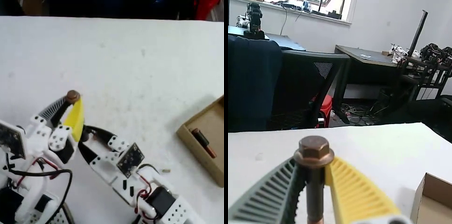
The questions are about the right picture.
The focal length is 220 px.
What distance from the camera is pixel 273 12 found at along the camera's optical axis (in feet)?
7.089

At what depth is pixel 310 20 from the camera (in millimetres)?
2328

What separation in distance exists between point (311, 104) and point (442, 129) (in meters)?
1.206

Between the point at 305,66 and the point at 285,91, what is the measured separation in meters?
0.122

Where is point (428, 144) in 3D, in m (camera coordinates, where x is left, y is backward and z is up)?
(-0.318, -0.807, -0.119)

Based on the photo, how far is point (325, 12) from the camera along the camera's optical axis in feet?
7.857

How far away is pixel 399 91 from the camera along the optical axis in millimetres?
2314

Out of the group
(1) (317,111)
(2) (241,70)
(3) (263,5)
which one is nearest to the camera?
(2) (241,70)

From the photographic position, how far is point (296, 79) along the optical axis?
2.655 feet

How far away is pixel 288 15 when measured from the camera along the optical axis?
223.5 centimetres

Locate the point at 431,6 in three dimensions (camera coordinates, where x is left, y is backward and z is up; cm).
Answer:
(-110.6, -272.9, 128.5)

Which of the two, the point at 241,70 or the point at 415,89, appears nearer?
the point at 241,70

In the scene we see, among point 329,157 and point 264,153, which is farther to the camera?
point 264,153

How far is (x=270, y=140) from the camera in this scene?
587 millimetres

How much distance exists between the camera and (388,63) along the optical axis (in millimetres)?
2207

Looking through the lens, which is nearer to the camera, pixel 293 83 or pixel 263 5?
pixel 293 83

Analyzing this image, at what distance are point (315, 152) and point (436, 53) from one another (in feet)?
7.748

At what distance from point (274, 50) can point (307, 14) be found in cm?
182.6

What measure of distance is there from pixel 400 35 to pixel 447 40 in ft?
1.887

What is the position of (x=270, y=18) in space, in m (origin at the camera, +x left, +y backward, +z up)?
(0.710, -2.170, 0.949)

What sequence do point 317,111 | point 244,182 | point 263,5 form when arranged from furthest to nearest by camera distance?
point 263,5 > point 317,111 > point 244,182

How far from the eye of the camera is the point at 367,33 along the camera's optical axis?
103.13 inches

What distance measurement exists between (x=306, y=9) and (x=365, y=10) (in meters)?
0.674
